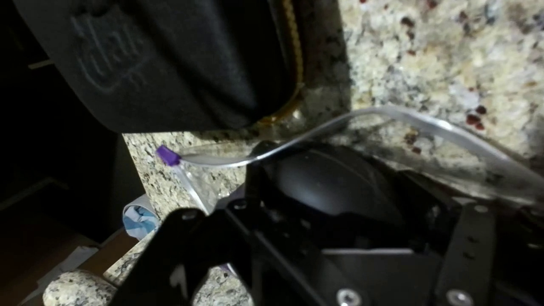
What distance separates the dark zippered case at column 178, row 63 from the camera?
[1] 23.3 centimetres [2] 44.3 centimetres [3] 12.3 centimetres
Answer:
[3]
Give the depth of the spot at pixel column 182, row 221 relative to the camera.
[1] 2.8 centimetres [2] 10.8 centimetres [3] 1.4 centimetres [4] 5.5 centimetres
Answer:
[2]
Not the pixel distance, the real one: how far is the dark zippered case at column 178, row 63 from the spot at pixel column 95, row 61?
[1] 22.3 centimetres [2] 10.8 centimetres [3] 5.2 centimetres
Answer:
[3]
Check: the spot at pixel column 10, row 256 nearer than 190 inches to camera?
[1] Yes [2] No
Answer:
[1]
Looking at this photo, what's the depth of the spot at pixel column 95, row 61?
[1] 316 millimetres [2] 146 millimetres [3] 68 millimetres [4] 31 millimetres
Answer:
[2]
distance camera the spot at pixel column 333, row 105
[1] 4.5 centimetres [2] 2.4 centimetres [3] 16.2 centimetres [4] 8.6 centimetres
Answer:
[3]
